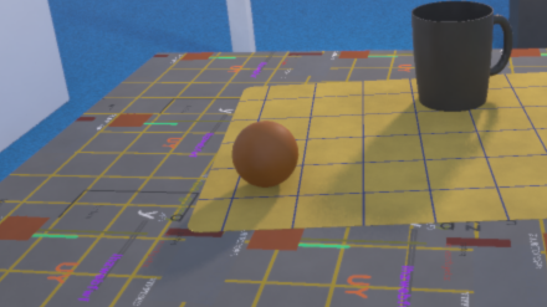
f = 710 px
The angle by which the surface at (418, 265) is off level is 0 degrees.
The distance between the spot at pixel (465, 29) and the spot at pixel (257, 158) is 25.2 cm.
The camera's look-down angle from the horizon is 26 degrees.
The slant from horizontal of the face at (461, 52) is 88 degrees.
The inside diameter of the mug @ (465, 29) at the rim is 8.2 cm.
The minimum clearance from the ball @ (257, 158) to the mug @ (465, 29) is 18.1 cm.
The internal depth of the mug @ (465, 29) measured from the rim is 9.4 cm.
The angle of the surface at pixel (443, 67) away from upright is 3 degrees.
